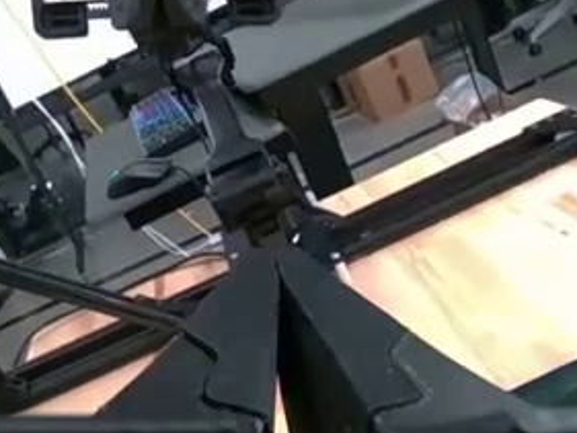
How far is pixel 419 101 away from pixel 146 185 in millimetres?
2546

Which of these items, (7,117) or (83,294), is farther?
(7,117)

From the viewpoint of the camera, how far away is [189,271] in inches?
34.94

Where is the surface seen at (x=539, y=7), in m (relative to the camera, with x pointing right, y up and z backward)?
(1.309, 1.107, -3.575)

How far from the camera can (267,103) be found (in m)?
1.09

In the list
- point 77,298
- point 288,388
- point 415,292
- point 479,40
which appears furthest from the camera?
point 479,40

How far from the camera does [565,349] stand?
0.53 meters

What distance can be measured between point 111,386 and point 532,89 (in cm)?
295.9

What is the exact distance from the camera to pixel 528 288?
23.90 inches

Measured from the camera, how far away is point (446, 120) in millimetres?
3065

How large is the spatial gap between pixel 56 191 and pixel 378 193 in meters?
3.04

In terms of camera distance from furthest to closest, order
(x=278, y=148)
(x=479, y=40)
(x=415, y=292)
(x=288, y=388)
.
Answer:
(x=479, y=40) → (x=278, y=148) → (x=415, y=292) → (x=288, y=388)

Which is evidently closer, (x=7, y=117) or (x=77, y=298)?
(x=77, y=298)

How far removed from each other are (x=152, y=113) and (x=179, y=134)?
0.23 m

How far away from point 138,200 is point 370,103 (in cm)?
243.8

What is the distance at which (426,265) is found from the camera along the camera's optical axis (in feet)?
2.29

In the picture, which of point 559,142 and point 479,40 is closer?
point 559,142

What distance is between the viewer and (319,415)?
7.9cm

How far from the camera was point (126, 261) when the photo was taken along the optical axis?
3.16 m

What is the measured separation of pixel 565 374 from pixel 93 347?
516 mm

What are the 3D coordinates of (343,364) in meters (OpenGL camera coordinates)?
(0.005, -0.015, -0.070)

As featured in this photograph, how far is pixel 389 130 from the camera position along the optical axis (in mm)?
3257

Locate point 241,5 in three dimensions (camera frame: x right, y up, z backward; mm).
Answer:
(-39, 174, -537)
